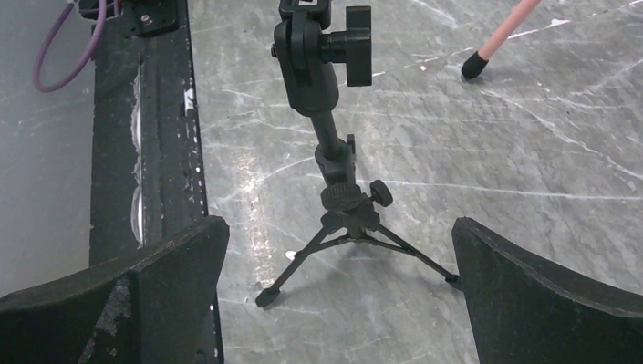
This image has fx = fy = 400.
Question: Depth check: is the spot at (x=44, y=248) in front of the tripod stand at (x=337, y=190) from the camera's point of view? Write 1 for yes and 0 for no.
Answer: 0

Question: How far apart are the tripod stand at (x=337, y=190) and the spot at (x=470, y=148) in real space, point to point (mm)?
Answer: Approximately 211 mm.

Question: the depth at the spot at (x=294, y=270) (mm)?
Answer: Approximately 330 mm.

